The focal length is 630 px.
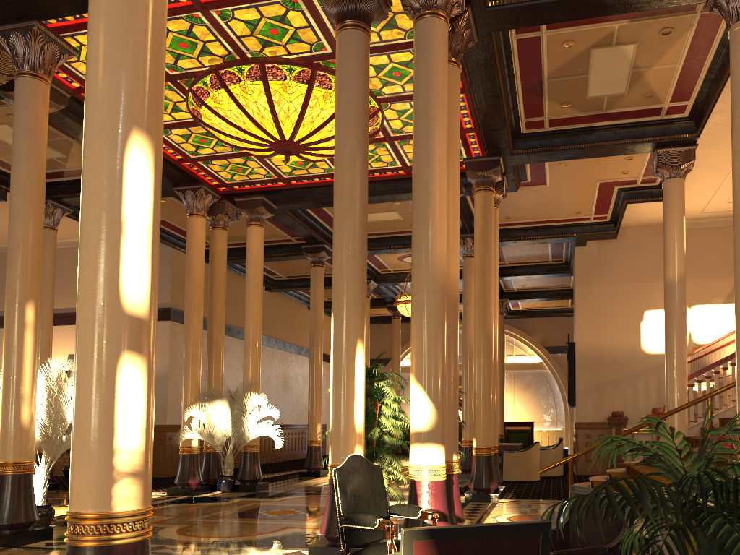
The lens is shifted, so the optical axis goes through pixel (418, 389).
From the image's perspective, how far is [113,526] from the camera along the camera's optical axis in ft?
9.24

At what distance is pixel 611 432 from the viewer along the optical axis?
15894 millimetres

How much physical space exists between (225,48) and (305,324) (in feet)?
55.4

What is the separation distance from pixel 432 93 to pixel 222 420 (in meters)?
8.59

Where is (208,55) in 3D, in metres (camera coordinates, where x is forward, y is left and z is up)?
(8.28, 2.84, 4.41)

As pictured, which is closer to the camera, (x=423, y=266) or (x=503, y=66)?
(x=423, y=266)

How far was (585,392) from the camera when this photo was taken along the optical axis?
16.1 metres

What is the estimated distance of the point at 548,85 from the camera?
911 centimetres

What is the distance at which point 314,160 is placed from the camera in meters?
10.6

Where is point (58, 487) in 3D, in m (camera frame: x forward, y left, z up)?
(12.90, 7.37, -2.01)

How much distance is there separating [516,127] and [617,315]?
7.18 metres

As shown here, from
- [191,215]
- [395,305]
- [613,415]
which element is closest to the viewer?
[191,215]

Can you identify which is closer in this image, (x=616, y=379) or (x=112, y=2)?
(x=112, y=2)

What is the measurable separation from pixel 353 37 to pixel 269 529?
566cm

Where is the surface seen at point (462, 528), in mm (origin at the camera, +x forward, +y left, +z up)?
(2459, -175, -545)

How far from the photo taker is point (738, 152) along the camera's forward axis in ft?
20.9

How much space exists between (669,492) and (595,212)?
13.4 metres

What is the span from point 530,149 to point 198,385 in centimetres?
737

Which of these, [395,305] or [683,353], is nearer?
[683,353]

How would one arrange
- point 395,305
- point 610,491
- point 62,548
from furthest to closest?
point 395,305 → point 62,548 → point 610,491

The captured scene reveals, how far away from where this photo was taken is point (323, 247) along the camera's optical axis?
52.2 ft

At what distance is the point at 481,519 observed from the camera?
8.58 meters

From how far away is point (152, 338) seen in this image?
3008mm
